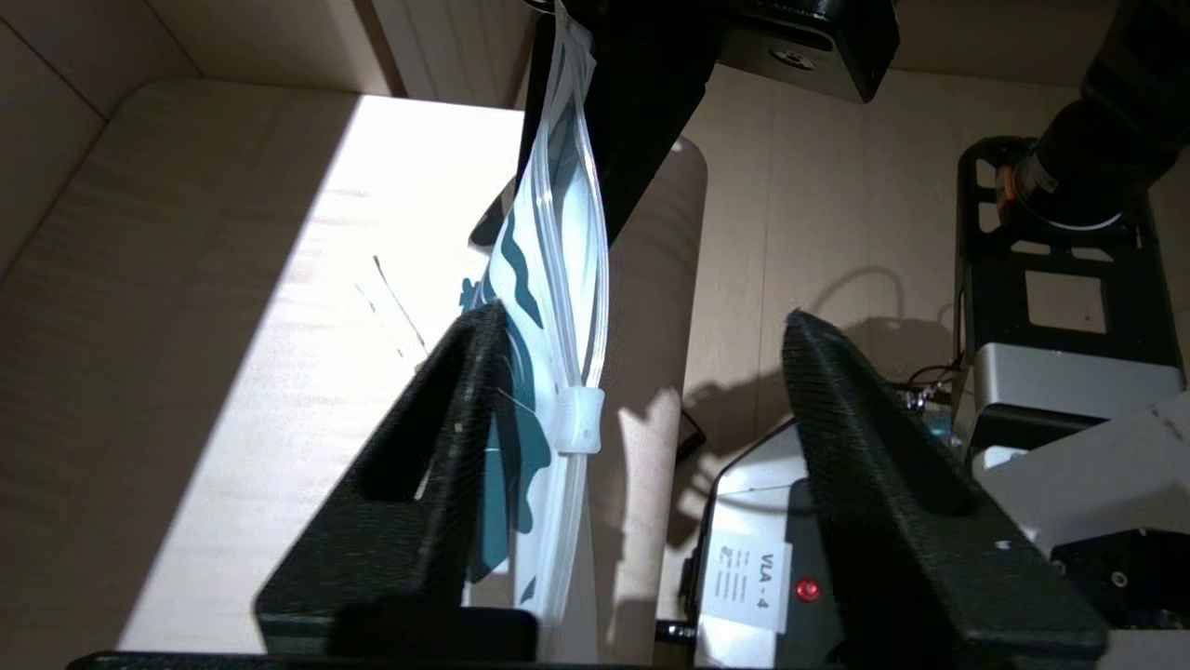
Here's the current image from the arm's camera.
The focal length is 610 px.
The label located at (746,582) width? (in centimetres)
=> 9.9 cm
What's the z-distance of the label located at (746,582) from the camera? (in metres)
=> 0.726 m
